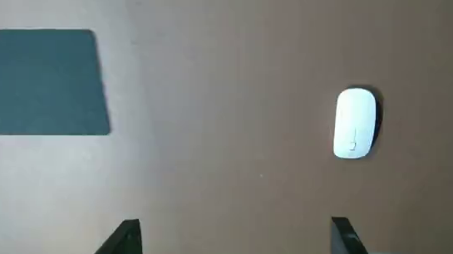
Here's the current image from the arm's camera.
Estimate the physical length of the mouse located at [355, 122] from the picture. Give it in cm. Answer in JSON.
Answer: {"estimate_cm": 11}
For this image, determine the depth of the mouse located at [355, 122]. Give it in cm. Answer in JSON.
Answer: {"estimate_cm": 49}
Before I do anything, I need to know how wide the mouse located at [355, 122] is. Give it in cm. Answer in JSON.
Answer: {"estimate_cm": 6}
